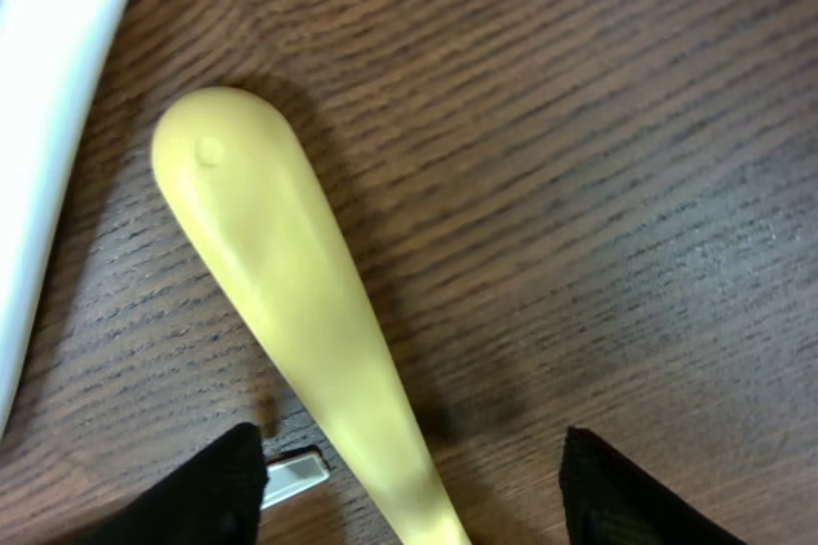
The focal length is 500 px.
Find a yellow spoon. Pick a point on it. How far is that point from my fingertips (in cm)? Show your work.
Where the fingertips would meet: at (411, 449), depth ~ 9.5 cm
Yellow spoon: at (236, 181), depth ~ 7.3 cm
Ahead = object depth - fingertip depth = 7.3 - 9.5 = -2.2 cm
Right of the fingertips ~ -2.6 cm
Down from the fingertips ~ -4.7 cm
Total distance = sqrt(ahead**2 + right**2 + down**2) = sqrt((-2.2)**2 + (-2.6)**2 + (-4.7)**2) = 5.8 cm
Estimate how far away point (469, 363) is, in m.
0.10
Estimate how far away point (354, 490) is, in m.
0.11
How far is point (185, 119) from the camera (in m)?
0.07
